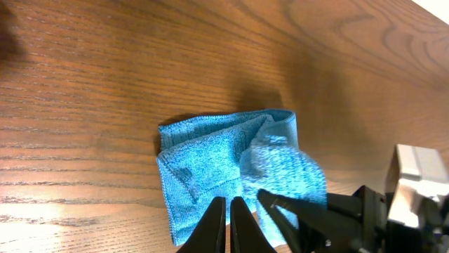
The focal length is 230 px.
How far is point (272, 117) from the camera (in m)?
0.267
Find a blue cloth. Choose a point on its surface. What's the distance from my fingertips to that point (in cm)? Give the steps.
Where the fingertips would meet: at (224, 207), depth ≈ 9.5 cm
Blue cloth: at (231, 154), depth ≈ 23.5 cm
Ahead = object depth − fingertip depth = 23.5 − 9.5 = 14.0 cm
Right of the fingertips ≈ 0.7 cm
Down from the fingertips ≈ -0.5 cm
Total distance = √(ahead² + right² + down²) = √(14.0² + 0.7² + (-0.5)²) = 14.0 cm
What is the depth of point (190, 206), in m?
0.227
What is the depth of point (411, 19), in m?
0.452
